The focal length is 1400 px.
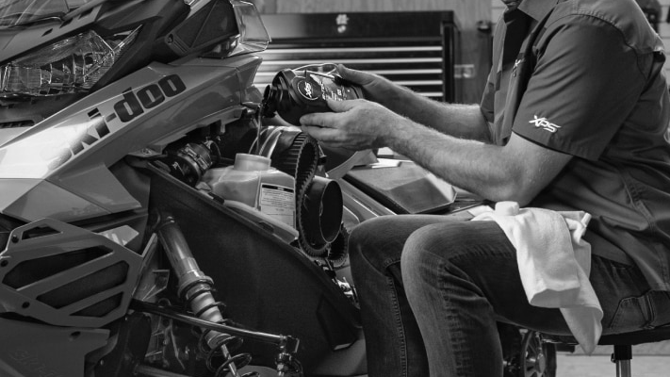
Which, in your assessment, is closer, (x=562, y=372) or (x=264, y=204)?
(x=264, y=204)

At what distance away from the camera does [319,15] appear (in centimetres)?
693

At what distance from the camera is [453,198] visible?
12.5 feet

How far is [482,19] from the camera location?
24.5 feet

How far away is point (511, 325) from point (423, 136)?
17.6 inches

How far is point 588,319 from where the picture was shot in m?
2.50

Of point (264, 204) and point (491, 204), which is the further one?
point (491, 204)

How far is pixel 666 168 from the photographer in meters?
2.73

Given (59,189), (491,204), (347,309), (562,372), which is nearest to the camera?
(59,189)

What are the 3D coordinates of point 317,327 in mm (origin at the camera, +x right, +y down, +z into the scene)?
(-37, 285, 2884)

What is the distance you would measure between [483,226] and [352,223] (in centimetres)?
71

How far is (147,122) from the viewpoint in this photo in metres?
2.58

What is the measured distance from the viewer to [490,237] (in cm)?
252

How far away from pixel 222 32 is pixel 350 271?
1.78ft

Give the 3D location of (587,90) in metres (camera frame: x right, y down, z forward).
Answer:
(0.45, -0.17, 2.56)

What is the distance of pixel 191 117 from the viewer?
2678 millimetres

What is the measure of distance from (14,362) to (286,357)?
0.49 metres

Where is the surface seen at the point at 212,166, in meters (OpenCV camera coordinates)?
(-0.24, -0.04, 2.77)

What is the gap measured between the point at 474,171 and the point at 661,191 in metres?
0.37

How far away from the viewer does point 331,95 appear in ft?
8.89

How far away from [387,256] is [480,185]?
0.22 metres

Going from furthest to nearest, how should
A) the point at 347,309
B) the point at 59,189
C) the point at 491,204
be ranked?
the point at 491,204, the point at 347,309, the point at 59,189

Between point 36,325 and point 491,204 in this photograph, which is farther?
point 491,204
